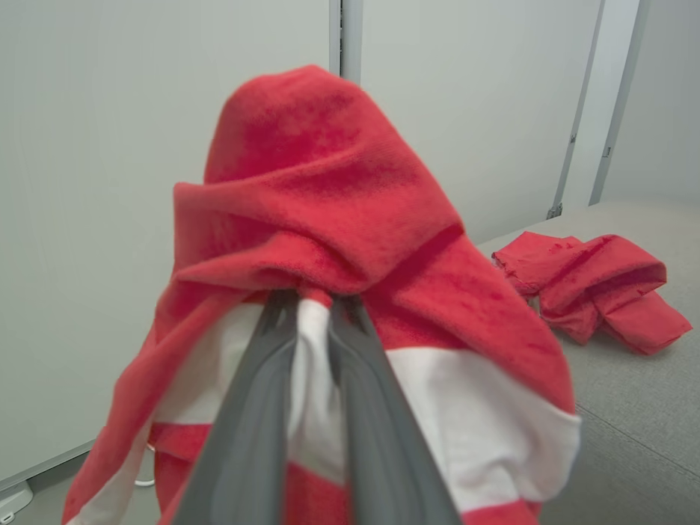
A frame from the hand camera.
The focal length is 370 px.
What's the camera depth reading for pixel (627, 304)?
436 mm

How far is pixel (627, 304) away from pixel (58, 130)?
750 mm

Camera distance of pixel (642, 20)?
1026 mm

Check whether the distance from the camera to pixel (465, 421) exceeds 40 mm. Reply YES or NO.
YES

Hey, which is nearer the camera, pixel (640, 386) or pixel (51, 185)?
Pixel (640, 386)

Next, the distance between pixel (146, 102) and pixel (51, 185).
179 mm

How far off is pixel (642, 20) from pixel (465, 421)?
1424 mm

